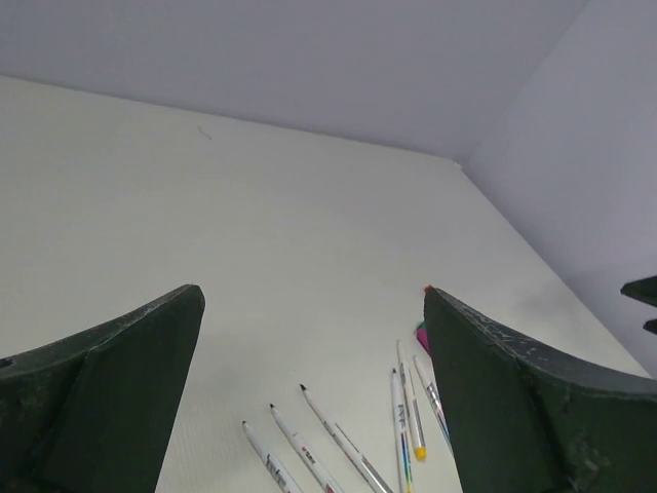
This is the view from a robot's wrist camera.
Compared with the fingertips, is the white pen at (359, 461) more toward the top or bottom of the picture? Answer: Bottom
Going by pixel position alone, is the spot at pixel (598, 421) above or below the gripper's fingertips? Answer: Below
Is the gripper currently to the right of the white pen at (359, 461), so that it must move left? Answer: No
